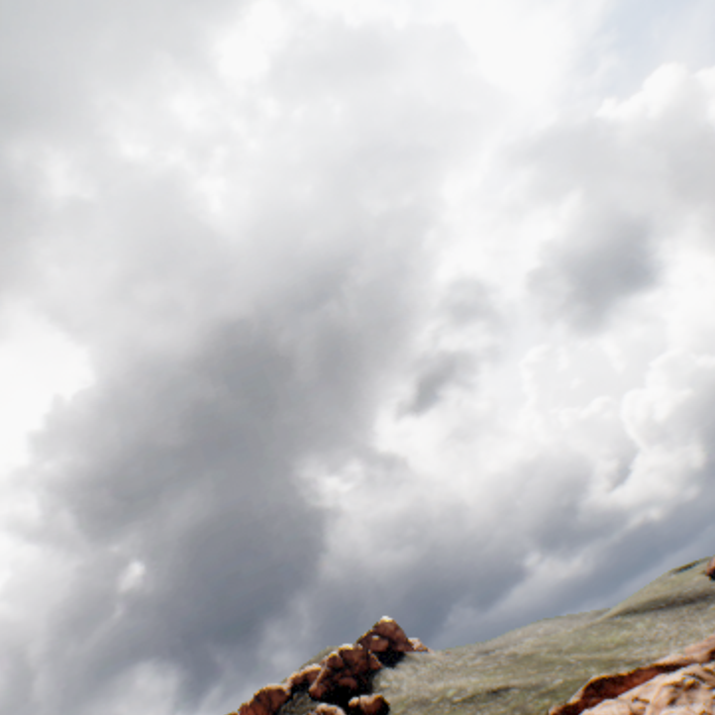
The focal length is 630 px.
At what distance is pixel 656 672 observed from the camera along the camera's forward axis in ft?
261

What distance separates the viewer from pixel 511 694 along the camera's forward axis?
8916cm

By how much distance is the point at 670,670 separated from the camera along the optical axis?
80.7 m

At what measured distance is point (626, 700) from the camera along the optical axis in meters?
71.4

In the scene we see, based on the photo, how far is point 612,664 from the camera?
9057 cm
